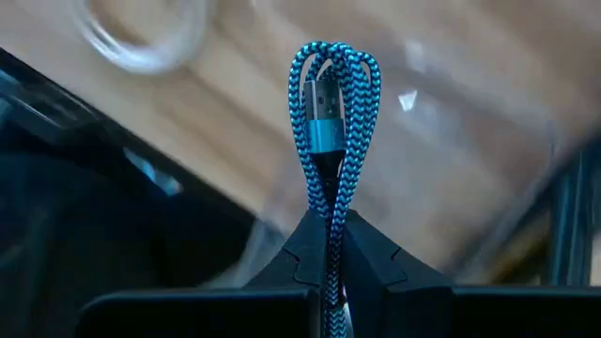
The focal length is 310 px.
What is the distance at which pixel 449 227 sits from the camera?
1.074 feet

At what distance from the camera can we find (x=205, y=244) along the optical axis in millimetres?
375

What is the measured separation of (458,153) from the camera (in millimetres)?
296

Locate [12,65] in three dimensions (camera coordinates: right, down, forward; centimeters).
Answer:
(-30.0, -10.7, 30.8)

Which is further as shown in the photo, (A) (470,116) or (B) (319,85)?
(A) (470,116)

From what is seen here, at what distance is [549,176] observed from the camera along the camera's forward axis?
295 mm

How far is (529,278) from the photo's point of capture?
324 millimetres

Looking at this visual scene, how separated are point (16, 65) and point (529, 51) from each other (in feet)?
1.617

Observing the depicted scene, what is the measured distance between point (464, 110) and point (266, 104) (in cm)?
18.8

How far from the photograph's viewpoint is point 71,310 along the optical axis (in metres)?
0.417

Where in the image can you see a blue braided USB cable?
(331, 122)

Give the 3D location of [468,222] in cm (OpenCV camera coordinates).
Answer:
(17.3, 5.7, 32.3)

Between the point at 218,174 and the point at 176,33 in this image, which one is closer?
the point at 176,33

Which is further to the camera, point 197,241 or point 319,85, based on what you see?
point 197,241

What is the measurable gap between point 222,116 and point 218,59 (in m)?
0.056

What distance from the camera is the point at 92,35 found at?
0.287 metres

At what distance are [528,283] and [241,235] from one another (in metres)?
0.322

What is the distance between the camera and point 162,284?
40.9 cm
